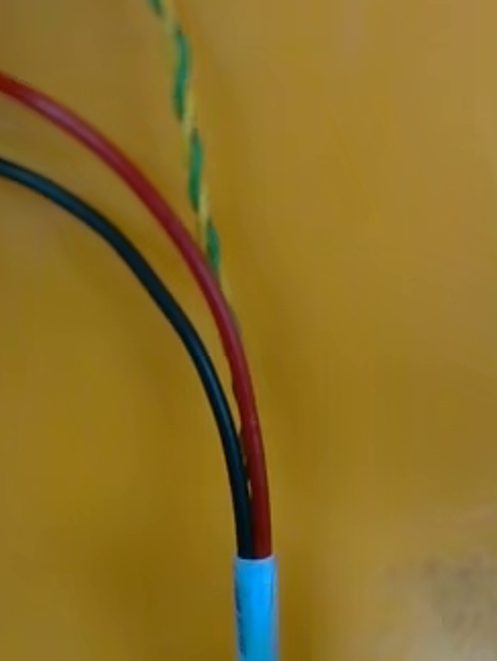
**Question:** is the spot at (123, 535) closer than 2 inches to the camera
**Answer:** no

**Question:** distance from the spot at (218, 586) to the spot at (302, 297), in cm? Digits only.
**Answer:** 4.1

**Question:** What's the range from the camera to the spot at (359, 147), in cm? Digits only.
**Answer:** 9.1

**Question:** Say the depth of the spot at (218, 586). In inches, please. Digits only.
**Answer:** 4.2

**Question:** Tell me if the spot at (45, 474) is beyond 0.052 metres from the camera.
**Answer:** yes

